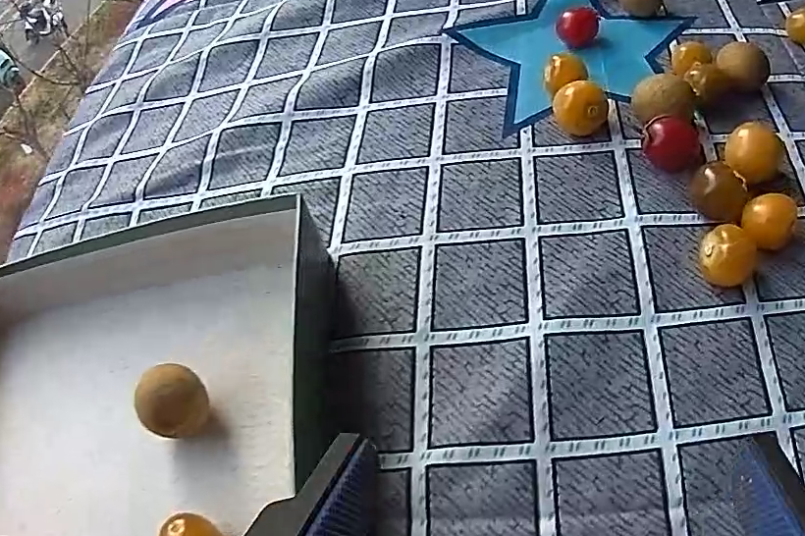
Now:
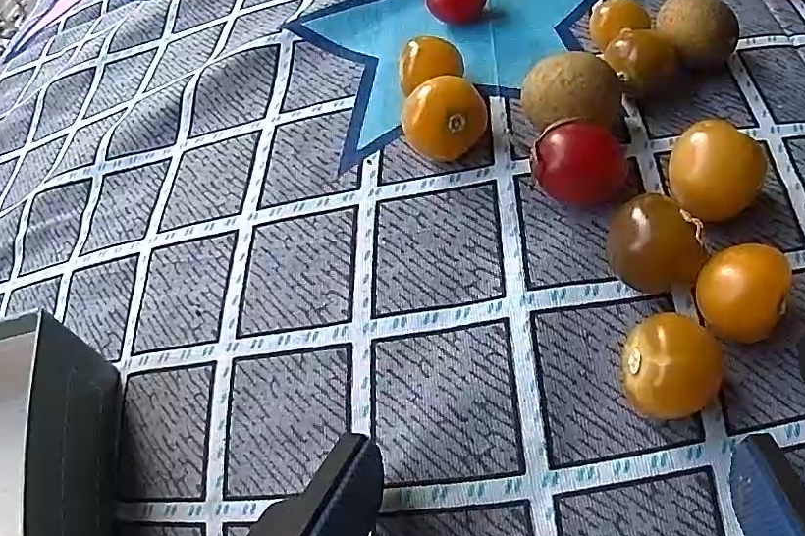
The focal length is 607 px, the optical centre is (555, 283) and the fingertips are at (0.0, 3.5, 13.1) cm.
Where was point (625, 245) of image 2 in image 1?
[700, 191]
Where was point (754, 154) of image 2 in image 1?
[778, 147]
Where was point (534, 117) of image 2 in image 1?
[640, 113]
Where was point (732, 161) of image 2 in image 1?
[765, 149]
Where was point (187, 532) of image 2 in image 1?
[401, 354]
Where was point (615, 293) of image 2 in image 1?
[691, 220]
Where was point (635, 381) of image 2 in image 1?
[705, 262]
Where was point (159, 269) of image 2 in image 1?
[362, 187]
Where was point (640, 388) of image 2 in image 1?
[711, 265]
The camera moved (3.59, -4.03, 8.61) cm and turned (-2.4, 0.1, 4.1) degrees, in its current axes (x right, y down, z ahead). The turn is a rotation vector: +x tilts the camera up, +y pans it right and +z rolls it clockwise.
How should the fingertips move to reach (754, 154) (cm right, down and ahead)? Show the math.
Match in image 1: (778, 147)
Lens distortion: too large to triangulate
Estimated depth ≈ 13.8 cm
Right of the camera ≈ 4.8 cm
Down from the camera ≈ -3.1 cm
From the fingertips = (right, down, depth) - fingertips = (4.8, -3.1, 13.8) - (0.0, 3.5, 13.1) = (4.8, -6.6, 0.7) cm
Between the fingers? no
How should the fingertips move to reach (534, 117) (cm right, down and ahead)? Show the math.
Match in image 1: (640, 113)
Lens distortion: small
Corrected for the turn = (640, 113) rotated by (2.4, -0.1, -4.1) degrees = (627, 80)
Disparity in x = 627 - 534 = 93 px
Pixels from centre = 627 - 555 = 72 px
Depth = (focal length * move right - pixels from centre * move ahead) / disparity = (607 * 3.59 - 72 * 8.61) / 93 = (2179.13 - 619.92) / 93 = 1559.21 / 93 = 16.8 cm
Right of the camera = (x - centre x) * depth / focal length = (534 - 555) * 16.8 / 607 = -0.6 cm
Down from the camera = (y - centre y) * depth / focal length = (117 - 283) * 16.8 / 607 = -4.6 cm
From the fingertips = (right, down, depth) - fingertips = (-0.6, -4.6, 16.8) - (0.0, 3.5, 13.1) = (-0.6, -8.1, 3.7) cm
Between the fingers? no
